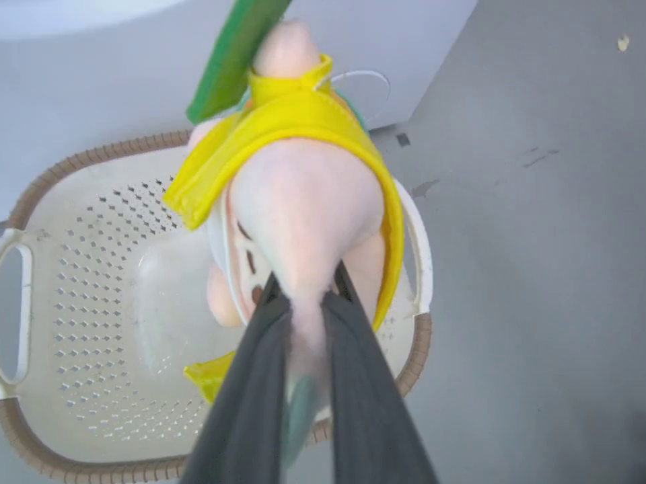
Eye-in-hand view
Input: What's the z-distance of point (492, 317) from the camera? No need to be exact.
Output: about 409mm
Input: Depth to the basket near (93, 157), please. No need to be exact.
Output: about 259mm
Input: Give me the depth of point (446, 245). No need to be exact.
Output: about 433mm
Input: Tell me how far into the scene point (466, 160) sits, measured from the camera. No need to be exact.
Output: about 473mm
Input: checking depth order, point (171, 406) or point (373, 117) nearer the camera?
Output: point (171, 406)
